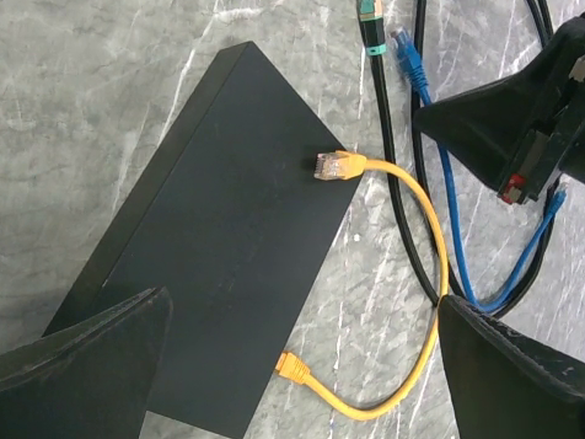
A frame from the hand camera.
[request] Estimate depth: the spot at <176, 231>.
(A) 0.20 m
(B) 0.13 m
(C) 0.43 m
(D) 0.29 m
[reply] (A) 0.20 m
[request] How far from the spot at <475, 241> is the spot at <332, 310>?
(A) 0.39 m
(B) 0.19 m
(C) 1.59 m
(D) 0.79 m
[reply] (B) 0.19 m
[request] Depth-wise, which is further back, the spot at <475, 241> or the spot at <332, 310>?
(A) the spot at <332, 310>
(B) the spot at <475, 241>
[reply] (B) the spot at <475, 241>
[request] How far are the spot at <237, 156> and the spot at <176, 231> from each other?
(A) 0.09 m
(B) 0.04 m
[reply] (B) 0.04 m
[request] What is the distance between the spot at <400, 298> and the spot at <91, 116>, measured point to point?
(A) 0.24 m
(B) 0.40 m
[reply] (A) 0.24 m
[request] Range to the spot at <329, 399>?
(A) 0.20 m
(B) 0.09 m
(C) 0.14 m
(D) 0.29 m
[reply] (D) 0.29 m
